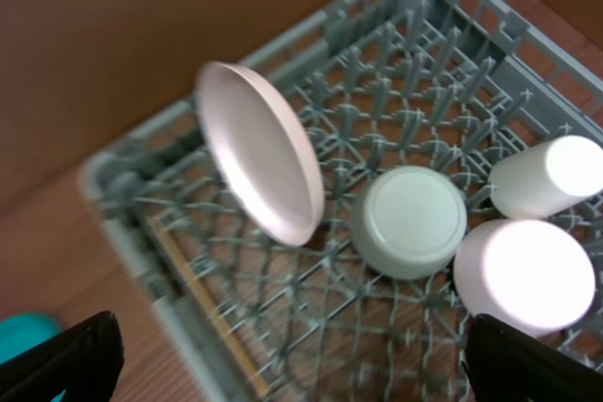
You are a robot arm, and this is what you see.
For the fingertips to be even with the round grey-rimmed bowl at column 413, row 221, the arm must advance 23.2 cm.
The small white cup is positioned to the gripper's right.
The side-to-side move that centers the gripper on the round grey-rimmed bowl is 11.3 cm right.
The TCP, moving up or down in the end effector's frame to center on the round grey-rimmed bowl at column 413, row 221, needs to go 9.0 cm down.
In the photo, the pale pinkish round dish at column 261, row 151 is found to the left of the gripper.
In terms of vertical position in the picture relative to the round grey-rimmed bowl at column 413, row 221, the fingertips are further down.
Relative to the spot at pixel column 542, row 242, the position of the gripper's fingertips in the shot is lower.
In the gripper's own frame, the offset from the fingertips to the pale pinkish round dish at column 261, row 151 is 3.2 cm left, 3.3 cm down and 26.8 cm forward.
